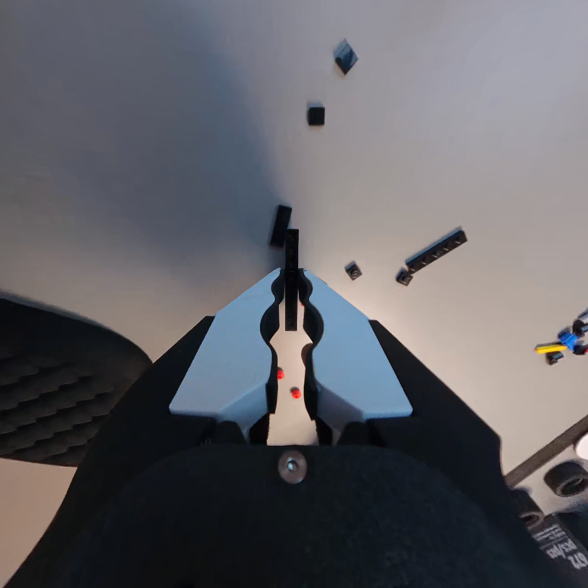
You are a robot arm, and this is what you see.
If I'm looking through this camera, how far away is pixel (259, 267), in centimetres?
16.0 cm

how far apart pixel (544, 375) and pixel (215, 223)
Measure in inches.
11.9 in

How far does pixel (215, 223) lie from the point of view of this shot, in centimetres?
14.7 cm

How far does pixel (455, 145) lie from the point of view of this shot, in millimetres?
140 mm

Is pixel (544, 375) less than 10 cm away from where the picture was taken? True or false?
False

